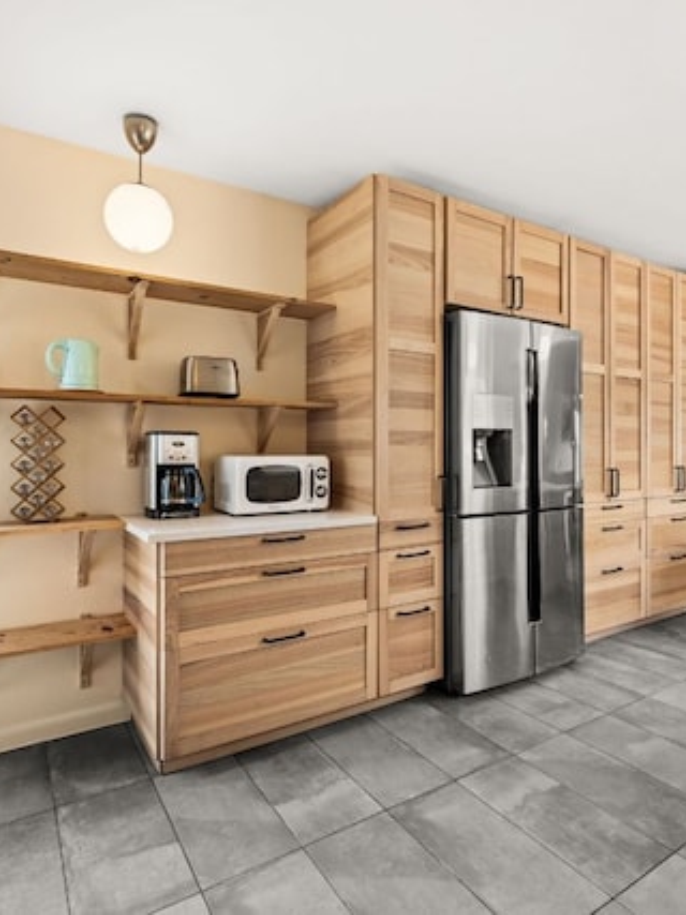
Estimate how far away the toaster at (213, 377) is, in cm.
254.9
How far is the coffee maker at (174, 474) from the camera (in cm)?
246.3
